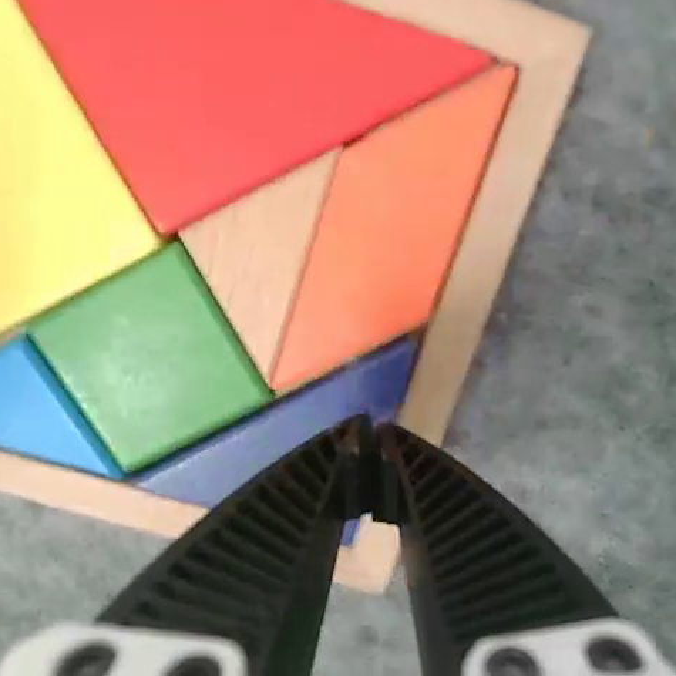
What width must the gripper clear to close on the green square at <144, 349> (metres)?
approx. 0.036 metres

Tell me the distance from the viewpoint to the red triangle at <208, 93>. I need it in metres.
approx. 0.115 metres

